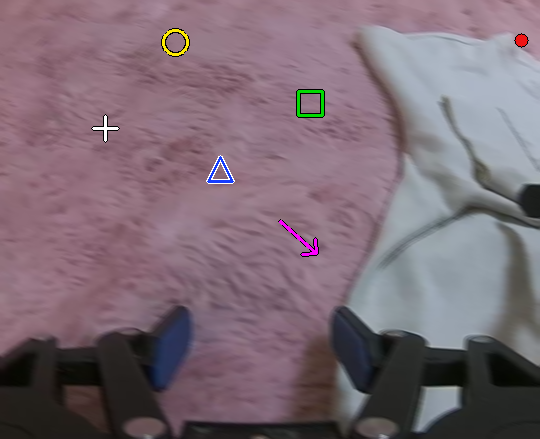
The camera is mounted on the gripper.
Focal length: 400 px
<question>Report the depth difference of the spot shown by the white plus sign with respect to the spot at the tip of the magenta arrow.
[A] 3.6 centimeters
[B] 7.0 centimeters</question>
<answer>A</answer>
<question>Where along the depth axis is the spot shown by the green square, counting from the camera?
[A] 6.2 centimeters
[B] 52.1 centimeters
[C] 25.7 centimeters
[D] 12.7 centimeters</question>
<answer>C</answer>
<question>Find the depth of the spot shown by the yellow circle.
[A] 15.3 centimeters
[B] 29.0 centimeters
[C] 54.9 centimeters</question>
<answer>B</answer>
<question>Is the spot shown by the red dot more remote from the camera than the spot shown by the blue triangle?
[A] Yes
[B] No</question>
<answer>A</answer>
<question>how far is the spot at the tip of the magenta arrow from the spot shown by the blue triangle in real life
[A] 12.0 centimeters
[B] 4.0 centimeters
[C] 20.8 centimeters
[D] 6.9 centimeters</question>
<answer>D</answer>
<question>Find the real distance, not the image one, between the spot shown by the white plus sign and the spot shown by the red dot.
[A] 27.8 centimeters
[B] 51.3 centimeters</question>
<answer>B</answer>
